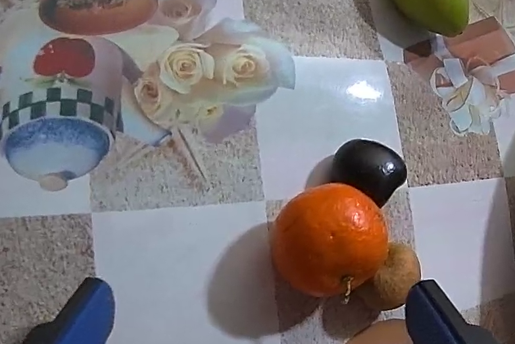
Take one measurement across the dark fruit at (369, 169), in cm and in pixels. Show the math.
Actual span ≈ 2.9 cm
Opposite edges: (335, 151), (401, 186)
Span in pixels = √((401 − 335)² + (186 − 151)²) = 75 px
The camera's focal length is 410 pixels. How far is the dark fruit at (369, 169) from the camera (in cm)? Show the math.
Distance from the camera = focal length × actual span / span in pixels = 410 × 2.9 / 75 = 15.9 cm
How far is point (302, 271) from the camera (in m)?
0.129
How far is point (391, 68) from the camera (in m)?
0.184
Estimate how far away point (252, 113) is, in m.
0.163
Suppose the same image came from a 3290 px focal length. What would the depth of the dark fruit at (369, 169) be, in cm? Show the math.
Distance from the camera = focal length × actual span / span in pixels = 3290 × 2.9 / 75 = 127.2 cm
